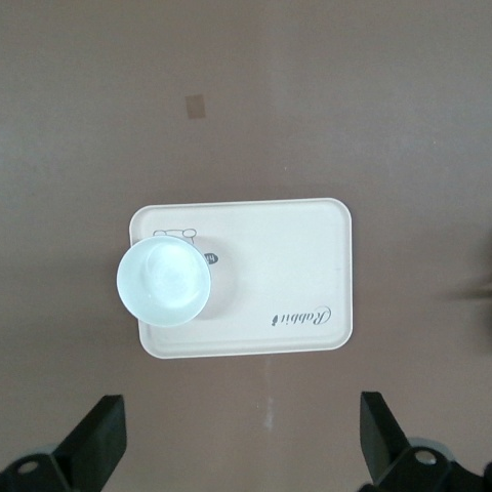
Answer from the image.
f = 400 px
Operator: How wide do my fingers need to spread to hold the white bowl? Measure in millimetres.
Robot: 118
Operator: Where along the depth axis is the white bowl, counting from the camera? Measure in millimetres.
Robot: 546
